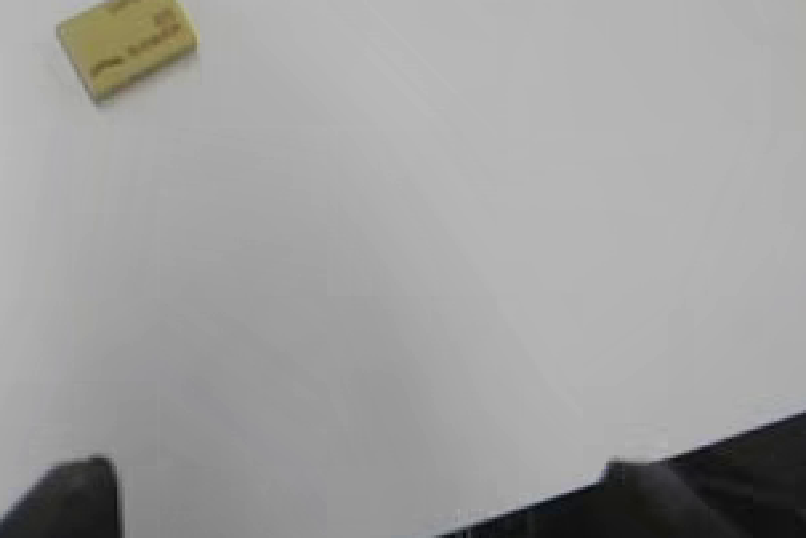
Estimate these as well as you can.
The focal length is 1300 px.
the small yellow eraser at column 134, row 33 width, estimated:
2.1cm
the small yellow eraser at column 134, row 33 maximum length:
3.1cm
viewer distance to the small yellow eraser at column 134, row 33:
34.4cm
